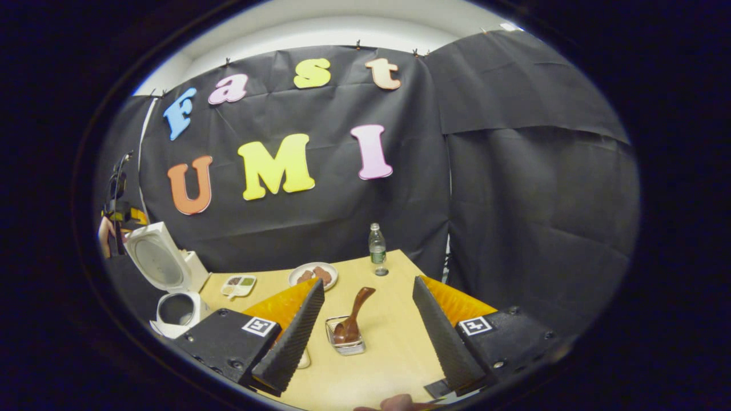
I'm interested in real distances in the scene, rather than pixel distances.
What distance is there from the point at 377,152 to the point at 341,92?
457 millimetres

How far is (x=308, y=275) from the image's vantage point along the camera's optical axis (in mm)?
679

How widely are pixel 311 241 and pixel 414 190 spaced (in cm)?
63.6

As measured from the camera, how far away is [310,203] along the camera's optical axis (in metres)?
0.848

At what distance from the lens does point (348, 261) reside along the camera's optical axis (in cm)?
79.6

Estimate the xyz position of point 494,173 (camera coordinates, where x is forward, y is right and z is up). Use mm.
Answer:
(709, 605, 192)

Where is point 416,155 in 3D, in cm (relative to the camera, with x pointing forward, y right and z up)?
(97.3, 28.0, 34.4)

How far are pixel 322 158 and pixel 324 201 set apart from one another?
0.766 feet

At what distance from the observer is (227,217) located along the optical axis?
720mm

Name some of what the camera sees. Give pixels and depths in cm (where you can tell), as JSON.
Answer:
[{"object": "small divided dish", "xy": [238, 285], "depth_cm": 58.4}, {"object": "small metal holder", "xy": [347, 347], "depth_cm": 29.9}, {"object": "cooker", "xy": [177, 310]}, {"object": "plastic bottle", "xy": [376, 248], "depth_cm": 64.7}, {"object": "brown wooden spoon", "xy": [353, 314], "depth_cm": 35.8}, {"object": "wooden table", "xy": [388, 353]}]

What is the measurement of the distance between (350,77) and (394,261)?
114.5cm

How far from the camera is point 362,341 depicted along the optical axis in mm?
325

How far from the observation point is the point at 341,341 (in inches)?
12.28

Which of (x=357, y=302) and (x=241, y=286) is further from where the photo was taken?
(x=241, y=286)

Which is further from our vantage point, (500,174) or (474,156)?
(474,156)

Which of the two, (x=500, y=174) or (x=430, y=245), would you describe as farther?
(x=430, y=245)

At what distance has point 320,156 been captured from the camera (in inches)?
33.04

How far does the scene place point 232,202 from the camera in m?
0.725
